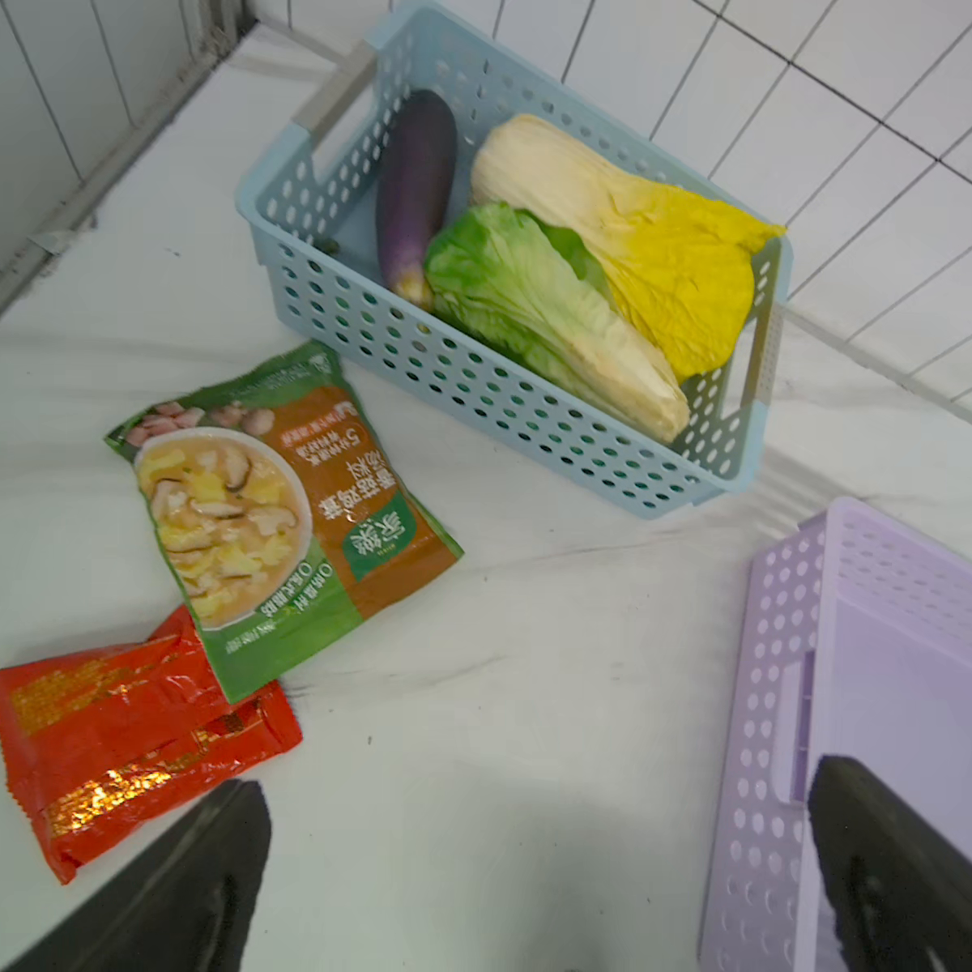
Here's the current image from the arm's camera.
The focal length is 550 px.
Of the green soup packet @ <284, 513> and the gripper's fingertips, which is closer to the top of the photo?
the green soup packet @ <284, 513>
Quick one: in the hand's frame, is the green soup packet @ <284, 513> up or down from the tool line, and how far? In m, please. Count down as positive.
+0.045
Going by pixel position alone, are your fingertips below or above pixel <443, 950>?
above
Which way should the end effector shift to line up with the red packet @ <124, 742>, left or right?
left
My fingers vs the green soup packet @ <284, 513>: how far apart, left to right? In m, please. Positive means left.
+0.111
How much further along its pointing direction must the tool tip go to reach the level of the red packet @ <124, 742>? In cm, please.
9.1
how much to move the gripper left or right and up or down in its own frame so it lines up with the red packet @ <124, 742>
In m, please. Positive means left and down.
+0.155, +0.097
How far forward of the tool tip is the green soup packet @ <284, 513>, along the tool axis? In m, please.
0.175
